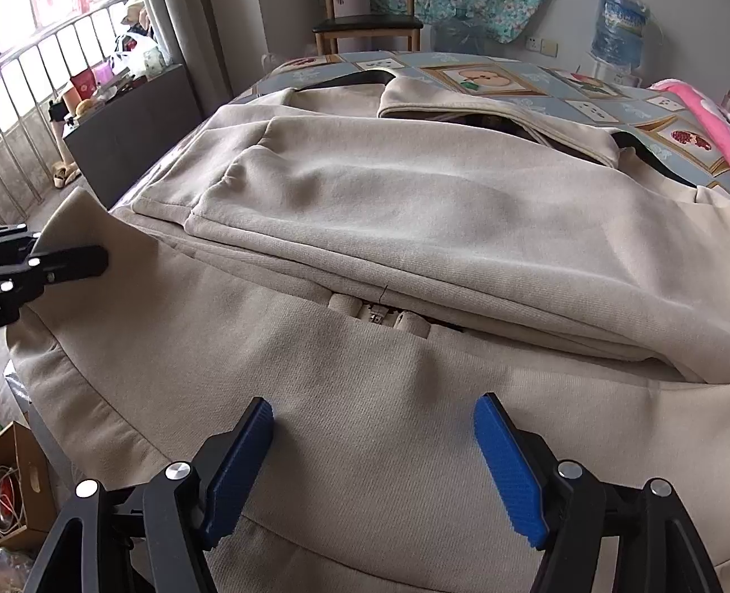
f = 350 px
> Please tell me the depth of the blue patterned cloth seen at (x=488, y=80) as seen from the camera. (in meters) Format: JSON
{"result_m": 0.362}
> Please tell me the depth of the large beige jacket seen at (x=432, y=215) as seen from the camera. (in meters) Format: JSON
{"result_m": 0.176}
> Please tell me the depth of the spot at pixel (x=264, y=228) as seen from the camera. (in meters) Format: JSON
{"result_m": 0.165}
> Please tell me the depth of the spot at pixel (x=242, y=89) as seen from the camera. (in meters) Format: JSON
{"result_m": 1.462}
